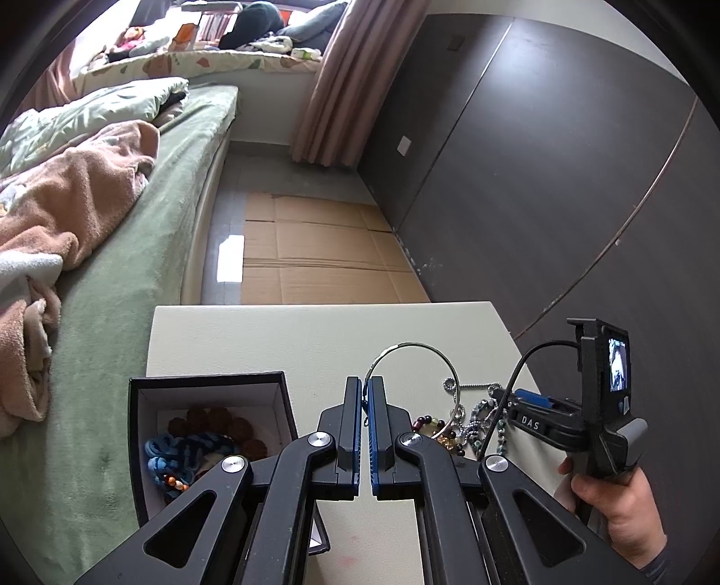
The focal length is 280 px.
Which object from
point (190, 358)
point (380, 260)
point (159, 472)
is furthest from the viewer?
point (380, 260)

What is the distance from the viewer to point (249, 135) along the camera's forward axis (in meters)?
1.260

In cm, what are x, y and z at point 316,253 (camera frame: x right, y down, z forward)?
(-17.1, -22.4, 101.3)

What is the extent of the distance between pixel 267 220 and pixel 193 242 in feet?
1.934

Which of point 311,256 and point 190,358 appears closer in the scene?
point 190,358

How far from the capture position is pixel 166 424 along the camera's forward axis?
0.486ft

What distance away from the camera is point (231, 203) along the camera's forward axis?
3.411 feet

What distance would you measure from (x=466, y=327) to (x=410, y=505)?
23.1 centimetres

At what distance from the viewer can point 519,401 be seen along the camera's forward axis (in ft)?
0.730

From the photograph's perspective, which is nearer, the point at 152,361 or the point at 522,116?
the point at 152,361

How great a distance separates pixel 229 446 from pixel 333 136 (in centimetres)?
153.9

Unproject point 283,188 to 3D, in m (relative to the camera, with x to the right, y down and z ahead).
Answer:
(-0.388, -0.616, 1.234)

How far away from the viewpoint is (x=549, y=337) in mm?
606

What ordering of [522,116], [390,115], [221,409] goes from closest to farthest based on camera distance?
[221,409]
[522,116]
[390,115]

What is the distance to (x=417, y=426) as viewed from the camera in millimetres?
233

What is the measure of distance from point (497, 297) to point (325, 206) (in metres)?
0.877

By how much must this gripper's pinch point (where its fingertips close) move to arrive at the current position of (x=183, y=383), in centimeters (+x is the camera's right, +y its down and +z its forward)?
(-10.9, 0.9, 1.0)

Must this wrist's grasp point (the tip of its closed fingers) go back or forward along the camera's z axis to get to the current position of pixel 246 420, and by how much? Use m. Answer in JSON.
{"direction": "forward", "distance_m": 0.045}

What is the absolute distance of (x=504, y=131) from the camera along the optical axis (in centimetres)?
65.8

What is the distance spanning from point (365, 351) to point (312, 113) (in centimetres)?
138.8

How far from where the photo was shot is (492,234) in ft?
2.517

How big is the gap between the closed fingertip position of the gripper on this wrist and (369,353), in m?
0.139

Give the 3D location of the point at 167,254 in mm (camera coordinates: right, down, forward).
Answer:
(-243, -73, 278)

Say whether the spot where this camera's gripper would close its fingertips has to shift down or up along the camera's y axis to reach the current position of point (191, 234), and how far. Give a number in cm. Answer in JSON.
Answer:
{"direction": "up", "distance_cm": 17.4}

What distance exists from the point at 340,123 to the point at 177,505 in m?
1.587

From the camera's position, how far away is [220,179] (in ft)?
3.667

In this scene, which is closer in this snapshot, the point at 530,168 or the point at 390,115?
the point at 530,168
